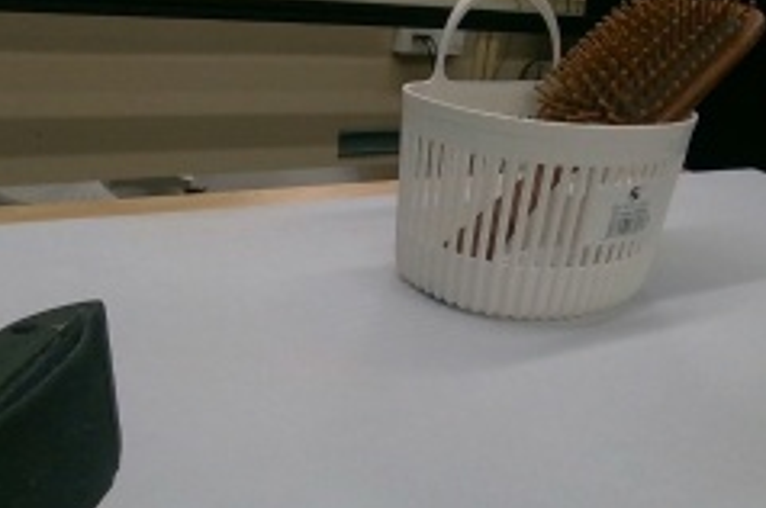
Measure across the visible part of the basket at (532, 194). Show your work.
Physical size ≈ 13.7 cm
Opposite edges: (400, 168), (659, 233)
Apparent size = sqrt((659 - 400)^2 + (233 - 168)^2) = 267 px
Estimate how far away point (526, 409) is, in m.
0.282
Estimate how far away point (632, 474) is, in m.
0.250
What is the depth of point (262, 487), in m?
0.229
